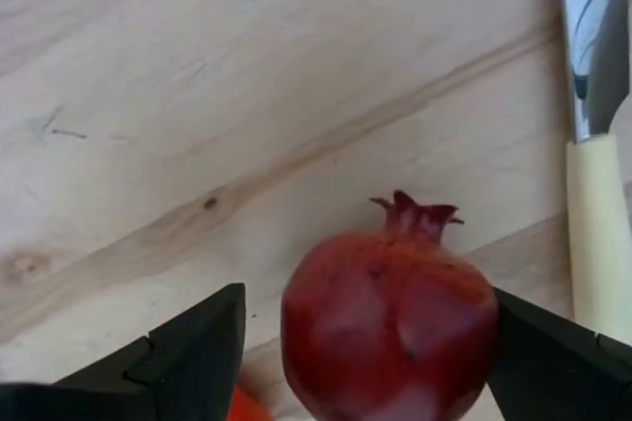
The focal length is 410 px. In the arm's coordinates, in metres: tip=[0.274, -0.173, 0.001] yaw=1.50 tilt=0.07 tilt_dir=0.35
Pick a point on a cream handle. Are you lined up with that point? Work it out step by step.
Cream handle: pixel (604, 233)
Where the gripper would land: (353, 296)
Error right in the picture: about 0.063 m
Error up in the picture: about 0.018 m
Picture right, in the arm's axes = (cos(yaw), sin(yaw)) = (cos(1.50), sin(1.50)) = (0.071, 0.997)
Picture up, in the arm's axes = (-sin(yaw), cos(yaw)) = (-0.997, 0.071)
Move = error right * picture right + error up * picture up = 0.063 * (0.071, 0.997) + 0.018 * (-0.997, 0.071) = (-0.013, 0.064) m
Target = tip + move = (0.274, -0.173) + (-0.013, 0.064) = (0.261, -0.109) m
Distance to move = sqrt((-0.013)^2 + 0.064^2) = 0.065 m
Lined up (within 0.02 m)? 0.065 >= 0.02, so no
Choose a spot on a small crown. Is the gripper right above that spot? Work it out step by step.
Small crown: pixel (416, 220)
Where the gripper would land: (353, 296)
Error right in the picture: about 0.015 m
Error up in the picture: about 0.022 m
Picture right, in the arm's axes = (cos(yaw), sin(yaw)) = (cos(1.50), sin(1.50)) = (0.071, 0.997)
Picture up, in the arm's axes = (-sin(yaw), cos(yaw)) = (-0.997, 0.071)
Move = error right * picture right + error up * picture up = 0.015 * (0.071, 0.997) + 0.022 * (-0.997, 0.071) = (-0.021, 0.017) m
Target = tip + move = (0.274, -0.173) + (-0.021, 0.017) = (0.253, -0.156) m
Distance to move = sqrt((-0.021)^2 + 0.017^2) = 0.027 m
Lined up (within 0.02 m)? 0.027 >= 0.02, so no
